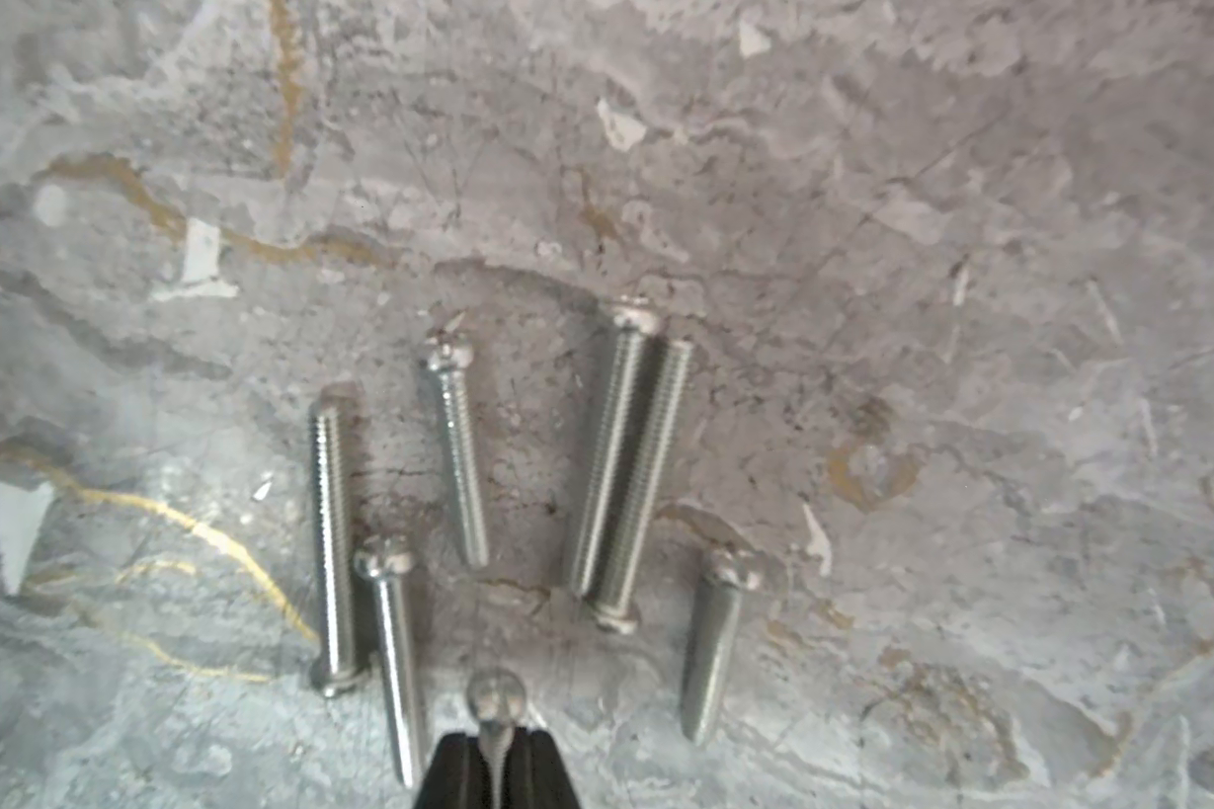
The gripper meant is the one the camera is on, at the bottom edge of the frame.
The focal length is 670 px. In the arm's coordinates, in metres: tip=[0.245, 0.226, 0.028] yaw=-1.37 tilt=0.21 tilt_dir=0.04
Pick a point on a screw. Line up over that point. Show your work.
Screw: at (493, 694)
Spot straight below the gripper: (510, 682)
Offset right in the image ≈ -0.003 m
Offset up in the image ≈ -0.003 m
Image right, in the arm's axes = (cos(yaw), sin(yaw)) = (cos(-1.37), sin(-1.37)) = (0.199, -0.980)
Image up, in the arm's axes = (-sin(yaw), cos(yaw)) = (0.980, 0.199)
Move = offset right × image right + offset up × image up = -0.003 × (0.199, -0.980) + (-0.003) × (0.980, 0.199) = (-0.004, 0.002) m
Target = tip + move = (0.245, 0.226) + (-0.004, 0.002) = (0.241, 0.228) m
Distance to move = √((-0.004)² + 0.002²) = 0.004 m
Lined up to begin with (within 0.02 m)? 0.004 < 0.02, so yes
